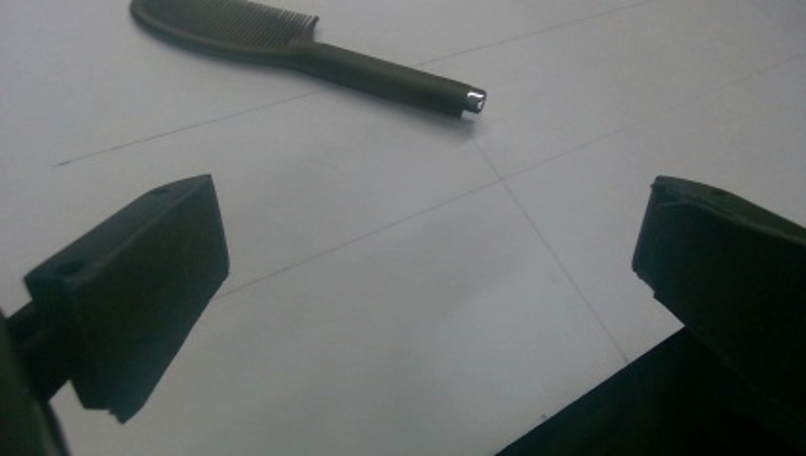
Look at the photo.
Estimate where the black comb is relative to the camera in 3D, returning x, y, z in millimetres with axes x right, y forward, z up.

(-100, 240, 116)

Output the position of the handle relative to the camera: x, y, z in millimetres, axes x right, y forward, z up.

(-12, 229, 83)

